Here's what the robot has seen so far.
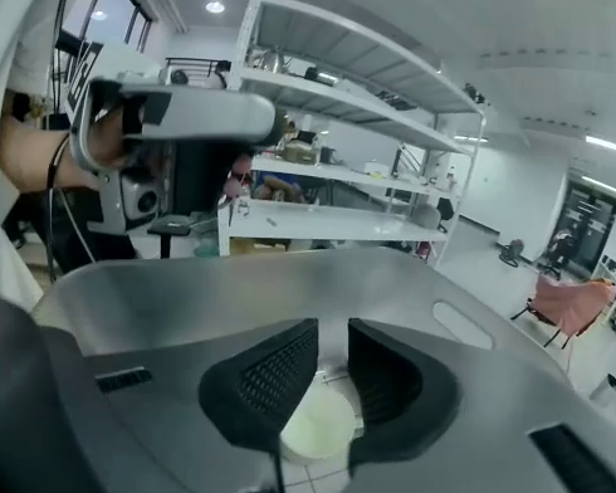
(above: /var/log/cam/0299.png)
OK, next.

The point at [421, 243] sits 2.03 metres from the camera.
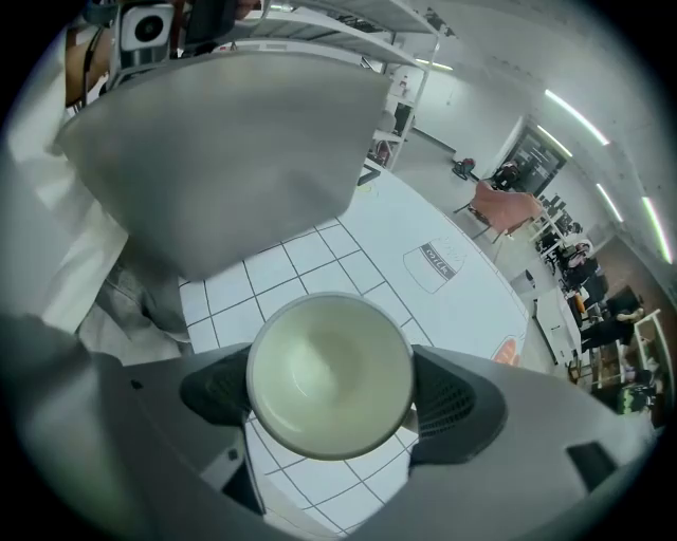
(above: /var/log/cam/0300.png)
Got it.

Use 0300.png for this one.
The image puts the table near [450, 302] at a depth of 0.25 metres.
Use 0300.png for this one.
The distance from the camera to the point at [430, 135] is 3.70 metres.
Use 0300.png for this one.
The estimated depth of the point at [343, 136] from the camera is 0.16 metres.
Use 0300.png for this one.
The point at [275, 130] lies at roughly 0.12 metres from the camera.
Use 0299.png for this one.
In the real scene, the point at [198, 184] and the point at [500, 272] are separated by 4.09 metres, point to point.
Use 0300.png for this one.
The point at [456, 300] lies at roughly 0.25 metres from the camera.
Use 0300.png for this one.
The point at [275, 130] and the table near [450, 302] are 0.35 metres apart.
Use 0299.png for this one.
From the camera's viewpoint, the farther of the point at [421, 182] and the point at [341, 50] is the point at [421, 182].
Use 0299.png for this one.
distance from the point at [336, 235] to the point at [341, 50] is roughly 1.32 metres
